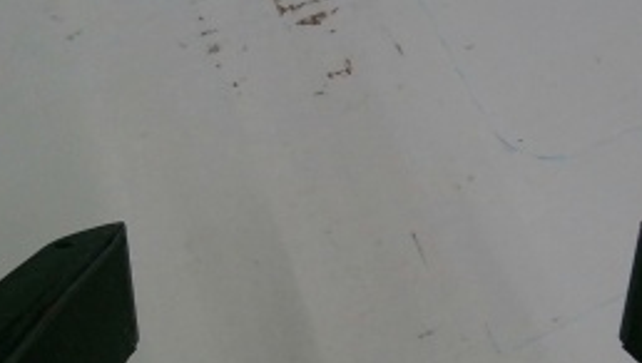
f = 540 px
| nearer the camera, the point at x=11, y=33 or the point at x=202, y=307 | the point at x=202, y=307 |
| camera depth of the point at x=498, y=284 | 247 millimeters |
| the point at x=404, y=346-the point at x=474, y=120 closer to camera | the point at x=404, y=346 |
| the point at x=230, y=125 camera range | 261 millimeters |
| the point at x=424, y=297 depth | 241 millimeters |
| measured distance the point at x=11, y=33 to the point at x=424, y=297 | 233 millimeters |
